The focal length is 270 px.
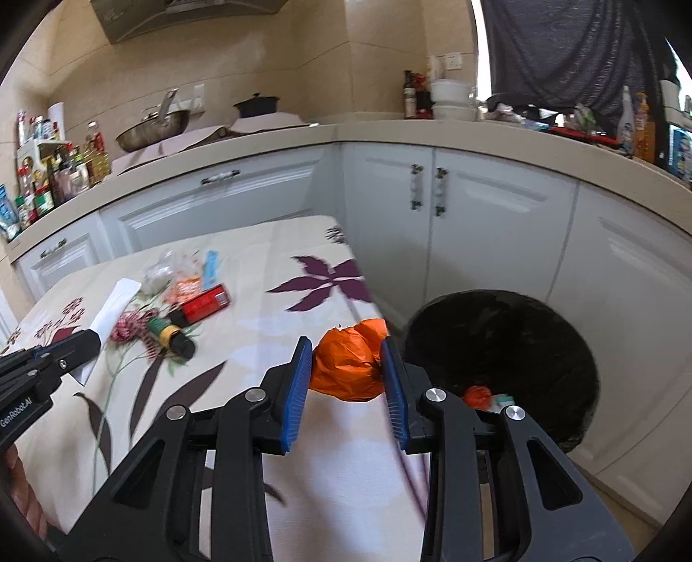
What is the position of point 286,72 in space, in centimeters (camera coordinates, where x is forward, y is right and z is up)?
(105.0, -31.0, 106.7)

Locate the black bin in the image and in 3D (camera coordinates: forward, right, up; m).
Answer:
(506, 341), at (0.372, 0.259, -0.102)

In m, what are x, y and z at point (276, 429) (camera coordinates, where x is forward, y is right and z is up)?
(0.067, -0.021, -0.044)

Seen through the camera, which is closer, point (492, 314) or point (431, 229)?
point (492, 314)

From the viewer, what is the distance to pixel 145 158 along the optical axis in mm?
606

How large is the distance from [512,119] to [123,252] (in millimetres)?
1399

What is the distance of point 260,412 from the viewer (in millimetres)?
72

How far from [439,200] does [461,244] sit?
0.12 meters

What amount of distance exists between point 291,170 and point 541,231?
0.72m

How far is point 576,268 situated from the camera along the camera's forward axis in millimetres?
359

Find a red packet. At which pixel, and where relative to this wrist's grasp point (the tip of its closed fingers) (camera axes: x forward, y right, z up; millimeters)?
[205, 304], offset (116, -146, 10)

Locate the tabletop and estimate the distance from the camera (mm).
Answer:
(268, 259), 352 mm

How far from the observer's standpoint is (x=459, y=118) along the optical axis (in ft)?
2.73

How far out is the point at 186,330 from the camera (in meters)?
0.23

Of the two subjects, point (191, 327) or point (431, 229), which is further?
point (431, 229)

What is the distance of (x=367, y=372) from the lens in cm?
10.9

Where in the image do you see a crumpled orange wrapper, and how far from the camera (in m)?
(353, 363), 0.110 m

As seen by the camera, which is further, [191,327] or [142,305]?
[142,305]

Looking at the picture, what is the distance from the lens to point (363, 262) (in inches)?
39.57

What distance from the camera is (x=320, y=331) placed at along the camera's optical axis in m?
0.23

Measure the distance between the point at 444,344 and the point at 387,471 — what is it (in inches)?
11.30
